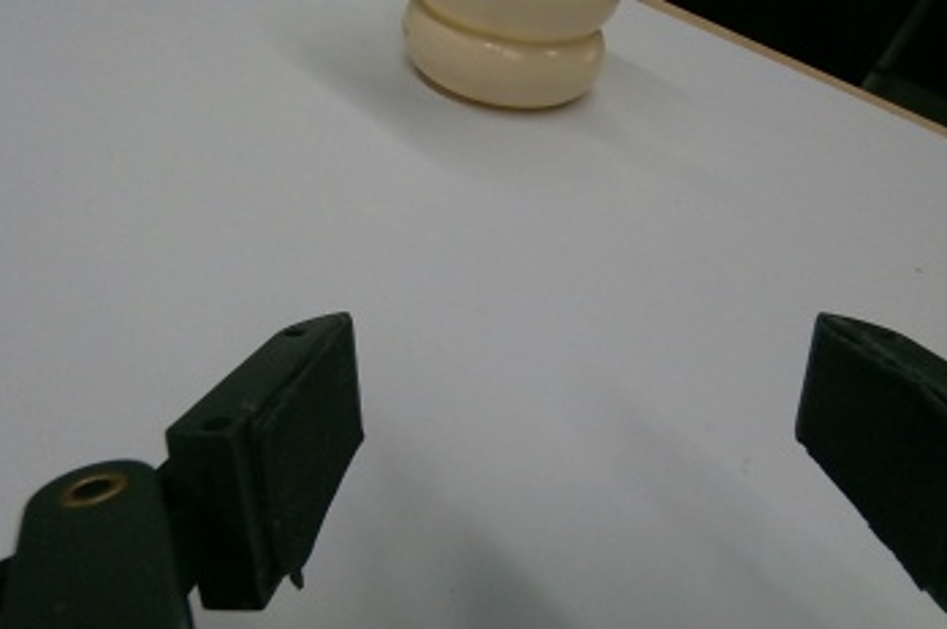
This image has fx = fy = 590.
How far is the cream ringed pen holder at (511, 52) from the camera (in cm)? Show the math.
Physical span ≈ 9.1 cm
Edge pixels: (411, 54), (601, 54)
Span in the image = 601 - 411 = 190 px
Distance from the camera = focal length × physical span / span in the image = 590 × 9.1 / 190 = 28.3 cm
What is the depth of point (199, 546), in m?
0.066
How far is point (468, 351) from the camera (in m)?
0.176
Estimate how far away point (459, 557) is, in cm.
13.4
